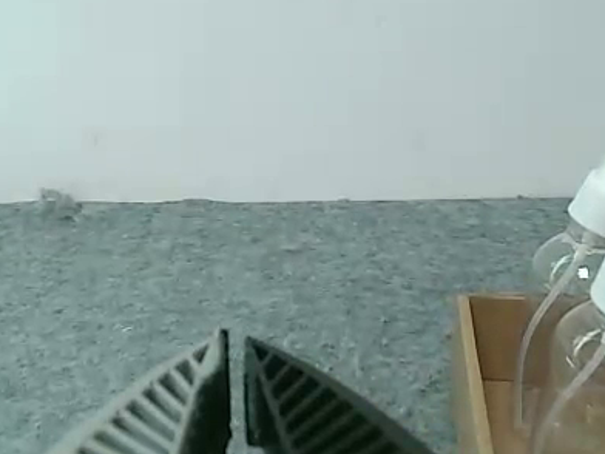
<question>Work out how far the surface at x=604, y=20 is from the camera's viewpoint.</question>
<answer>Its depth is about 0.428 m.</answer>
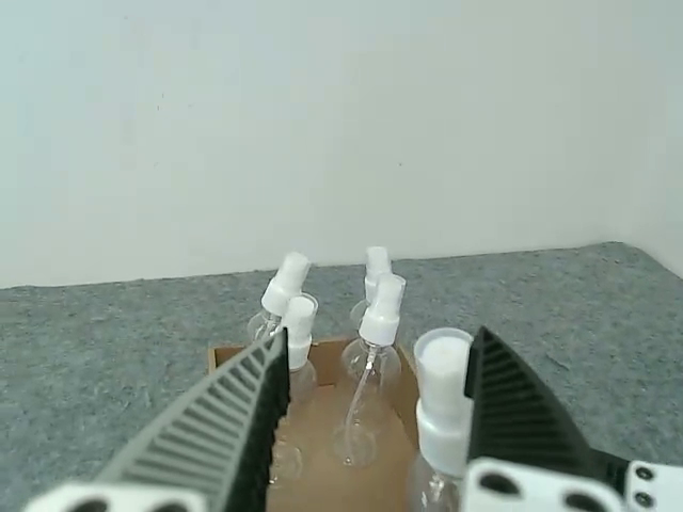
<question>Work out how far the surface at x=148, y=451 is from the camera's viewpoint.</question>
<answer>Its depth is about 0.082 m.</answer>
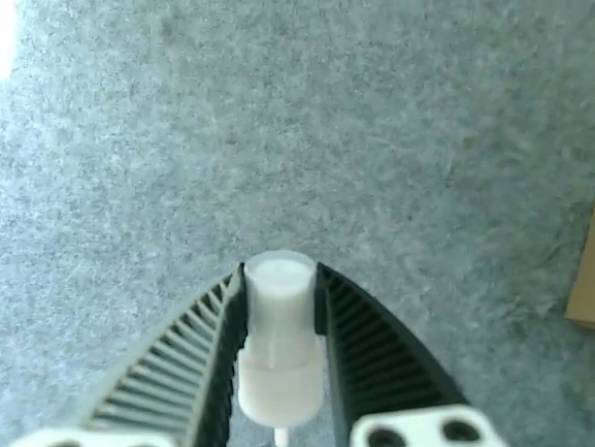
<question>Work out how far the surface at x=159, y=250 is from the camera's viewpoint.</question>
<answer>Its depth is about 0.321 m.</answer>
